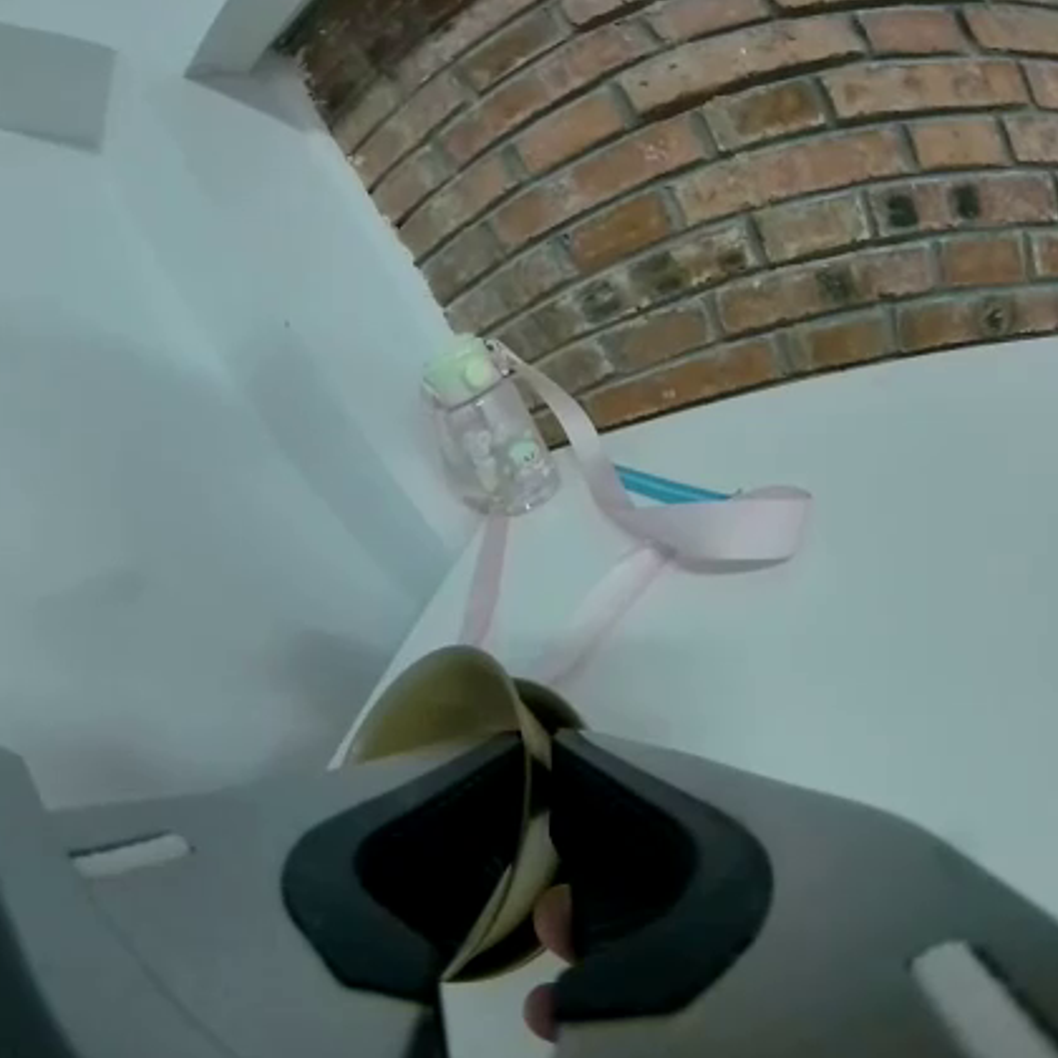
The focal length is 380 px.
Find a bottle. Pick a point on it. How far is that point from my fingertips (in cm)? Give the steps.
Where the fingertips would meet: pixel (517, 726), depth ≈ 10.7 cm
Bottle: pixel (497, 457), depth ≈ 36.0 cm
Ahead = object depth - fingertip depth = 36.0 - 10.7 = 25.3 cm
Right of the fingertips ≈ -3.5 cm
Down from the fingertips ≈ -14.1 cm
Total distance = sqrt(ahead^2 + right^2 + down^2) = sqrt(25.3^2 + (-3.5)^2 + (-14.1)^2) = 29.2 cm
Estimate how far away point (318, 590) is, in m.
0.436
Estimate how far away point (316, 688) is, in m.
0.421
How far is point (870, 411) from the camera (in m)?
0.255
